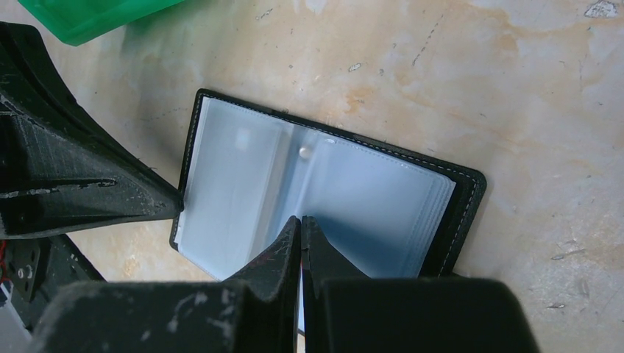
Prompt: Estimate depth: the spot at pixel column 254, row 42. [centimeters] Roughly is fine.
Response: 17 cm

Prompt: Estimate depth: the spot at pixel column 511, row 138. [centimeters] Roughly is fine.
Response: 12 cm

Prompt: Estimate depth: the spot at pixel column 403, row 49. [centimeters] Roughly is fine.
Response: 13 cm

Prompt: Estimate depth: the spot at pixel column 182, row 226. [centimeters] Roughly is fine.
Response: 19 cm

Prompt: Estimate depth: the spot at pixel column 83, row 31. [centimeters] Roughly is fine.
Response: 20 cm

Prompt: Estimate depth: the spot at pixel column 378, row 20. [centimeters] Roughly is fine.
Response: 14 cm

Prompt: What is the depth value of the spot at pixel column 148, row 170? [centimeters] Roughly is fine.
Response: 18 cm

